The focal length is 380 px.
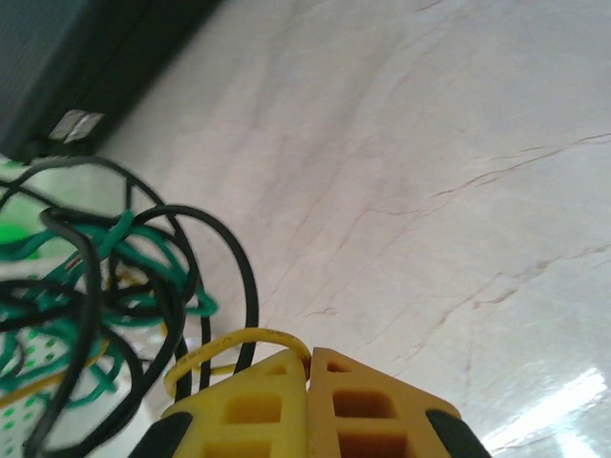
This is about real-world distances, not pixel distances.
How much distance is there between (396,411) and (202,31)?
0.818ft

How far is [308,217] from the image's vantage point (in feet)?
0.72

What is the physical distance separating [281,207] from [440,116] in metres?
0.10

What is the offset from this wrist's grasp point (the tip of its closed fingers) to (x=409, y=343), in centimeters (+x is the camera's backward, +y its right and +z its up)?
(-10.6, 5.6, -2.5)

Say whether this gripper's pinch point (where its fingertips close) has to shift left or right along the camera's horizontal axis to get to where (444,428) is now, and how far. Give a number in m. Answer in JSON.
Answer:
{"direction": "right", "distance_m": 0.021}

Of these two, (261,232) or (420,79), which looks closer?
(420,79)

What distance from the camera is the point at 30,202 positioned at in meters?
0.38

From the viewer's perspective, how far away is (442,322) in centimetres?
18.9

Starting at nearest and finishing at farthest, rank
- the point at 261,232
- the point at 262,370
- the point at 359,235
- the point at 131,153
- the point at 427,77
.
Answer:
the point at 262,370 < the point at 427,77 < the point at 359,235 < the point at 261,232 < the point at 131,153

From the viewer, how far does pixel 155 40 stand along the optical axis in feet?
0.73

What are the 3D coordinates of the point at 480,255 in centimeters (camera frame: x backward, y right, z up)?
(-17.6, 8.5, -1.2)

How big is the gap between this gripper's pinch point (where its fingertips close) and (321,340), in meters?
0.14

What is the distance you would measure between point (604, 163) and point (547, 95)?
36mm

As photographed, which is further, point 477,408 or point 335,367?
point 477,408

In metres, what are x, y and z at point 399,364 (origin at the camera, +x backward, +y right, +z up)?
(-0.203, 0.053, -0.073)

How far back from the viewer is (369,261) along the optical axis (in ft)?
0.67

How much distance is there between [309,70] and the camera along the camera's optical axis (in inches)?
8.13

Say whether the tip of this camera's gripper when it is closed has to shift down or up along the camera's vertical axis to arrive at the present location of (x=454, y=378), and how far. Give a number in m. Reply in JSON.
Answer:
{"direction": "down", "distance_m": 0.040}

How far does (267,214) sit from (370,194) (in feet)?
0.22

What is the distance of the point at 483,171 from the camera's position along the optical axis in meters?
0.17

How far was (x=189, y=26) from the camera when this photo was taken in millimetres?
225

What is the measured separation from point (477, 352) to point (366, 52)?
0.16 metres

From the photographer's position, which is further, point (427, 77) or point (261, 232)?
point (261, 232)

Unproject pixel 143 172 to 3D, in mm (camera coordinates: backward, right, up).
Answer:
(-284, -120, 44)

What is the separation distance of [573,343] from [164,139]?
0.877 feet

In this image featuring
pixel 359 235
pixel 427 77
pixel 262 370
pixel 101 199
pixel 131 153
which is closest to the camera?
pixel 262 370

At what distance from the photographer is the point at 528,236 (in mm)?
165
